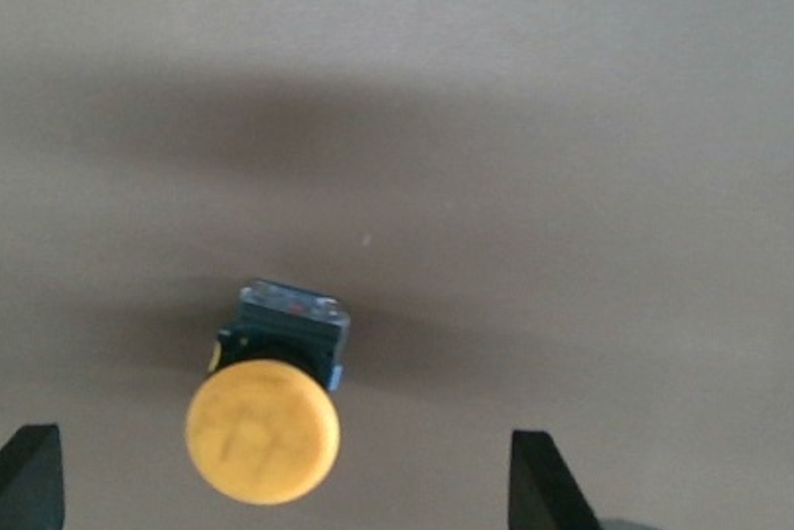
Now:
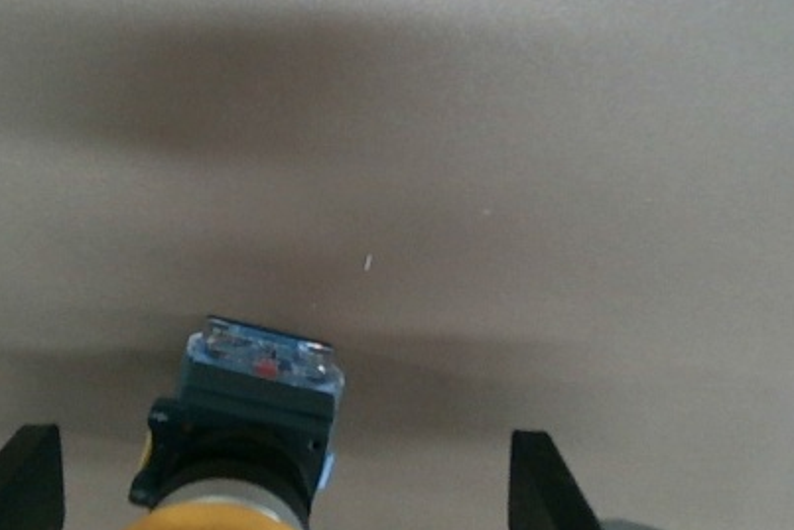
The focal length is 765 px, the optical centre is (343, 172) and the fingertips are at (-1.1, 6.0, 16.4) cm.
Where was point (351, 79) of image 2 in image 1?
[358, 119]
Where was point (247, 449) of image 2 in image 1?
[283, 349]
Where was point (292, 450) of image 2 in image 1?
[313, 353]
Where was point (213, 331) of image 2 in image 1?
[258, 288]
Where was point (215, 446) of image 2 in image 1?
[262, 347]
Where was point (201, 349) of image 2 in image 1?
[251, 296]
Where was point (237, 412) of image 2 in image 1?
[276, 332]
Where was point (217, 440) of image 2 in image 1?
[263, 344]
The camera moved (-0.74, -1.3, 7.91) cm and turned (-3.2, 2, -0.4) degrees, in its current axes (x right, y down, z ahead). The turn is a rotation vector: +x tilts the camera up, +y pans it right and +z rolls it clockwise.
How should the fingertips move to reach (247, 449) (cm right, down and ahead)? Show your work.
In image 1: (283, 349)
Lens distortion: small
Corrected for the turn = (283, 349) rotated by (3.2, -2, 0.4) degrees = (256, 305)
Disparity in y = 305 - 449 = -144 px
Pixels from centre = 305 - 172 = 133 px
Depth = (focal length * move down - pixels from centre * move ahead) / disparity = (765 * (-1.3) - 133 * 7.91) / (-144) = (-994.5 - 1052.03) / (-144) = -2046.53 / (-144) = 14.2 cm
Right of the camera = (x - centre x) * depth / focal length = (247 - 343) * 14.2 / 765 = -1.8 cm
Down from the camera = (y - centre y) * depth / focal length = (449 - 172) * 14.2 / 765 = 5.1 cm
Offset = (right, down, depth) - fingertips = (-1.8, 5.1, 14.2) - (-1.1, 6.0, 16.4) = (-0.7, -0.9, -2.2) cm
If I closed now, would that point be between the fingertips? maybe
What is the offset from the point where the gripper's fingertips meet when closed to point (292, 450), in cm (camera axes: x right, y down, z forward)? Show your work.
In image 1: (313, 353)
Lens distortion: small
Corrected for the turn = (313, 353) rotated by (3.2, -2, 0.4) degrees = (286, 308)
Disparity in y = 308 - 450 = -142 px
Pixels from centre = 308 - 172 = 136 px
Depth = (focal length * move down - pixels from centre * move ahead) / disparity = (765 * (-1.3) - 136 * 7.91) / (-142) = (-994.5 - 1075.76) / (-142) = -2070.26 / (-142) = 14.6 cm
Right of the camera = (x - centre x) * depth / focal length = (292 - 343) * 14.6 / 765 = -1.0 cm
Down from the camera = (y - centre y) * depth / focal length = (450 - 172) * 14.6 / 765 = 5.3 cm
Offset = (right, down, depth) - fingertips = (-1.0, 5.3, 14.6) - (-1.1, 6.0, 16.4) = (0.1, -0.7, -1.8) cm
If I closed now, would that point be between the fingertips? yes
